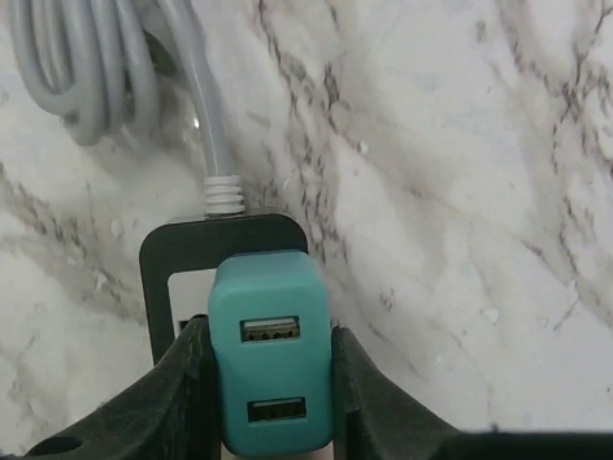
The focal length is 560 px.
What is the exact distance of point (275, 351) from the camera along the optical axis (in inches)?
4.68

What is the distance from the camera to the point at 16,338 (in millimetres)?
197

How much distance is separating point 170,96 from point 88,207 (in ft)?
0.161

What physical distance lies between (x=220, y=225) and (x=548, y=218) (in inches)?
5.14

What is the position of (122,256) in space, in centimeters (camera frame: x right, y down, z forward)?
(-6.6, 1.0, 20.1)

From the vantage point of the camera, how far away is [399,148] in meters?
0.213

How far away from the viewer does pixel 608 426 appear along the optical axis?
0.220 meters

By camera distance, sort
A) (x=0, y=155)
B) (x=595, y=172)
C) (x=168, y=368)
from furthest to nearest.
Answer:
(x=595, y=172)
(x=0, y=155)
(x=168, y=368)

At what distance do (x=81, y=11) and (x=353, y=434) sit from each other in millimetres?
153

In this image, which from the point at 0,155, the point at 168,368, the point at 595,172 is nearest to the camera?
the point at 168,368

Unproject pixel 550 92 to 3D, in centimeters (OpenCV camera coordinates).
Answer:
(9.3, -5.2, 21.9)

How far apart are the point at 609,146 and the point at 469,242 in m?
0.068

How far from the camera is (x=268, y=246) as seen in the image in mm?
164

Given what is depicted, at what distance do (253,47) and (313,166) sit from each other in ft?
0.158

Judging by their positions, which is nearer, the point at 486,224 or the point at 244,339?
the point at 244,339

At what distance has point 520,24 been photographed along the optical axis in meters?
0.218

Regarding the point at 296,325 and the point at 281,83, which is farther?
the point at 281,83

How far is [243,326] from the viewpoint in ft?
0.392

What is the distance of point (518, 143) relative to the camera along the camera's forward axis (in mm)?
217

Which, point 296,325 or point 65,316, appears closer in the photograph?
point 296,325

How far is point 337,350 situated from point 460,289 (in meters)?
0.107

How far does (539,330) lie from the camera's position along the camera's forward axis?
8.55 inches

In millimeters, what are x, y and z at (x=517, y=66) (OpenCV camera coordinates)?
(80, -62, 218)
